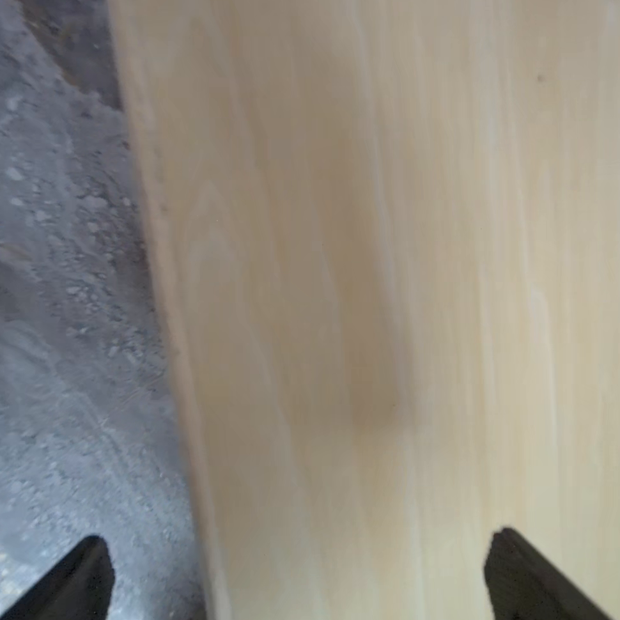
In the gripper's own frame, what's the up/down move from the current aim to the top board seen at [424, 144]? A rough figure will do. Roughly 7 cm up.
